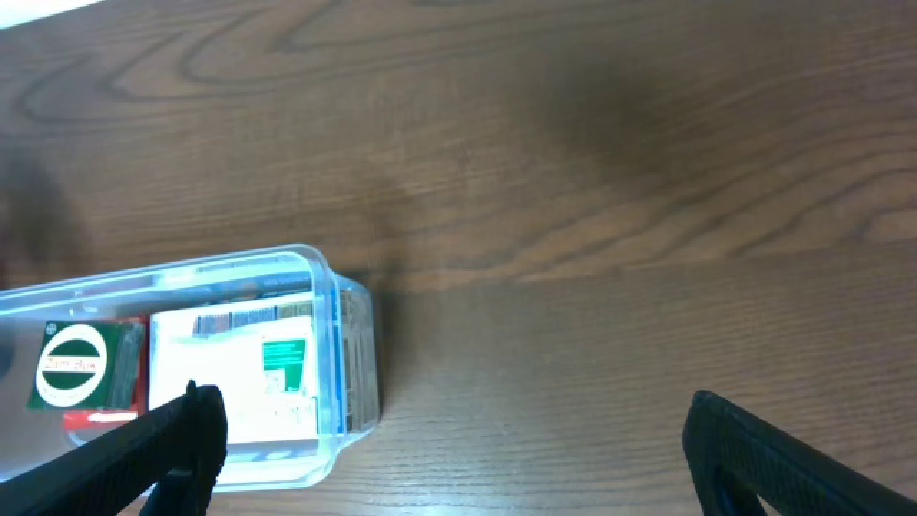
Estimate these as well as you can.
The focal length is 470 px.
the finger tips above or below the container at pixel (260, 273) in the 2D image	below
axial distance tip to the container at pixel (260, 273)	8 inches
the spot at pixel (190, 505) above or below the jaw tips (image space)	below
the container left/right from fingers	5 inches to the left
